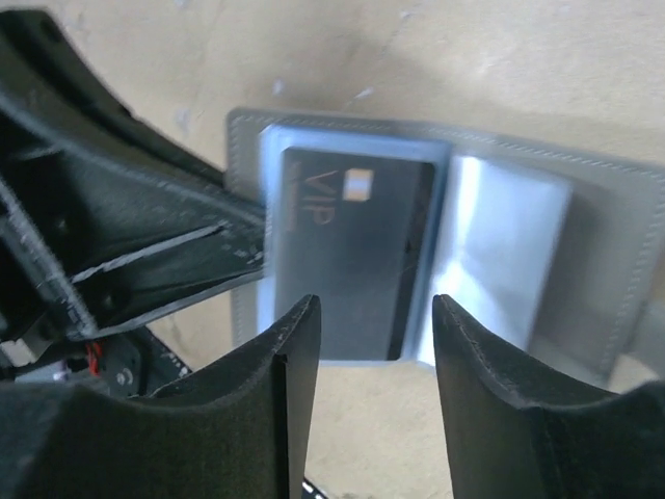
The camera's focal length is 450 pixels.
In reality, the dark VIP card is 2.1 inches wide.
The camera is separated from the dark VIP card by 6.2 inches.
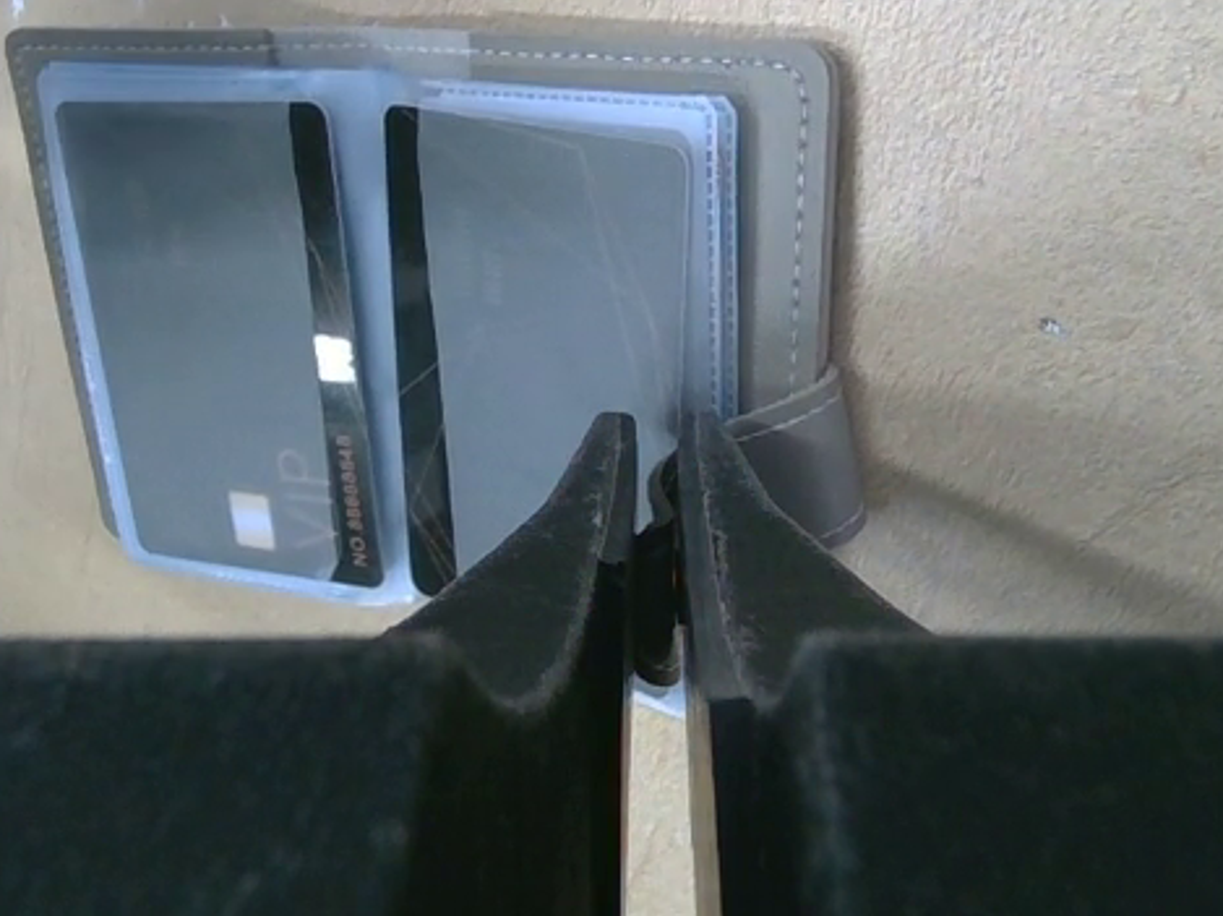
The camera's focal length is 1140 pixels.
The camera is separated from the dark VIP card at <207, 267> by 7.5 inches.
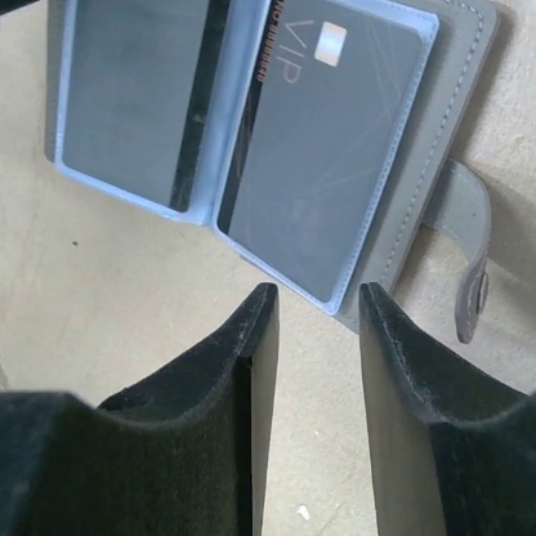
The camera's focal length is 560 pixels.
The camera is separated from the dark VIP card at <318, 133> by 6.9 inches.
